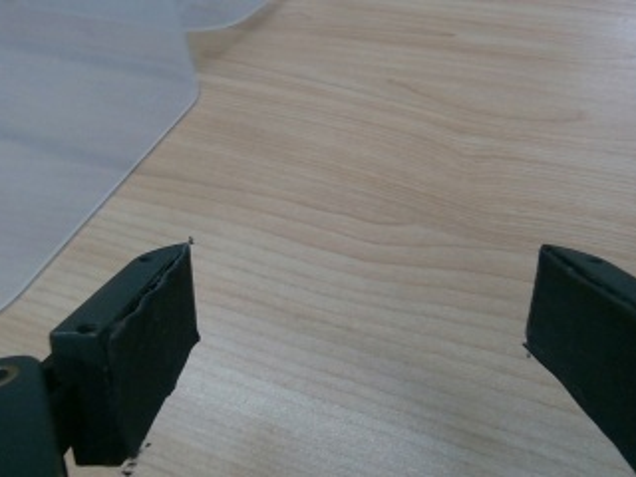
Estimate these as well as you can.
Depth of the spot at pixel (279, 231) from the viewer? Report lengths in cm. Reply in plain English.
The spot at pixel (279, 231) sits 17.3 cm from the camera.

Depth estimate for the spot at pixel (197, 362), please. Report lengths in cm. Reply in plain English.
The range from the camera to the spot at pixel (197, 362) is 14.1 cm.

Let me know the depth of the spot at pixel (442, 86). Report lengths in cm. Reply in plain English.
The distance between the lens and the spot at pixel (442, 86) is 22.7 cm.

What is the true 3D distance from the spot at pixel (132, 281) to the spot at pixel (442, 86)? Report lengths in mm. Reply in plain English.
The direct distance between the spot at pixel (132, 281) and the spot at pixel (442, 86) works out to 200 mm.

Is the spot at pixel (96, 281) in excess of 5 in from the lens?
yep

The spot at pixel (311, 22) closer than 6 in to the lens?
nope

